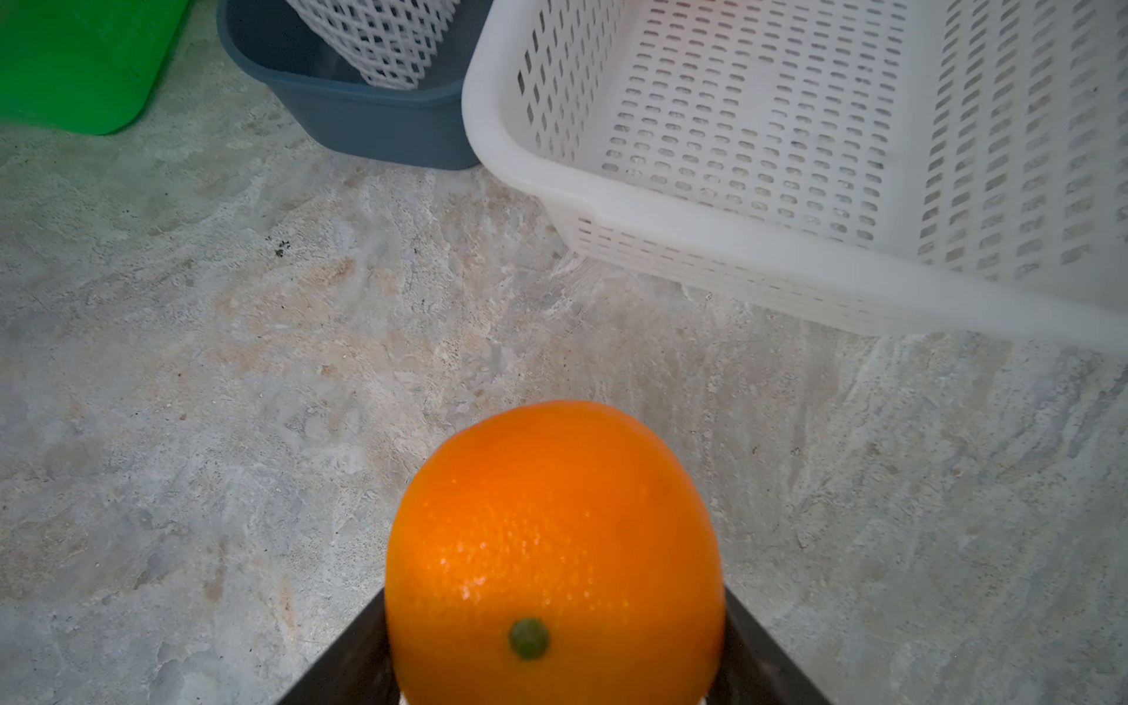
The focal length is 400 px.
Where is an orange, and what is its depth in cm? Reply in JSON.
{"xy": [554, 539], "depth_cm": 6.7}
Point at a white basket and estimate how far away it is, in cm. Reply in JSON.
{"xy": [777, 153], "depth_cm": 25.4}
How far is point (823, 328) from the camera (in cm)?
23.4
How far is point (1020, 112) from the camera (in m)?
0.20
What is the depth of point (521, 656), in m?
0.07
